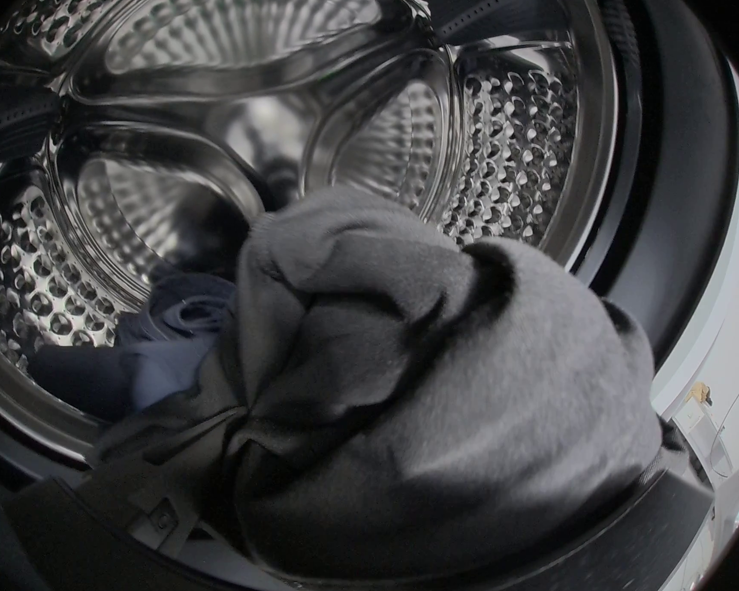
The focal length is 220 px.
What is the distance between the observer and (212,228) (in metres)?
0.21

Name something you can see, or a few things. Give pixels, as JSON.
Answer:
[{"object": "blue garment", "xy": [175, 333]}]

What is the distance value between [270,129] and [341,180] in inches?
3.71

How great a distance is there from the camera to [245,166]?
17.6cm

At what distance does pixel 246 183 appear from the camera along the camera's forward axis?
0.605 ft

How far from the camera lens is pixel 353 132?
0.21 m

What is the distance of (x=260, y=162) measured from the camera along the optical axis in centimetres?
17.9

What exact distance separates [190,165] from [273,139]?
0.09 m

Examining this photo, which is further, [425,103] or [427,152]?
[427,152]

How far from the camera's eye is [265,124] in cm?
16.1

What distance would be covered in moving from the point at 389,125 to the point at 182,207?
0.863 ft

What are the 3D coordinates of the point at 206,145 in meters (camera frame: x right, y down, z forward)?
(-0.149, -0.142, 0.151)

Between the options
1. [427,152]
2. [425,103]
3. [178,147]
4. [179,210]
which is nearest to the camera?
[178,147]

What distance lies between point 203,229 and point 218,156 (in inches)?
3.45

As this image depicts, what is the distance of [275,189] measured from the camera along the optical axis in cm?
19.9

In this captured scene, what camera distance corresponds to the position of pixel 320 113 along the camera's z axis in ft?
0.57

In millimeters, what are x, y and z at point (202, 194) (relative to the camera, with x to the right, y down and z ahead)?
(-170, -106, 181)
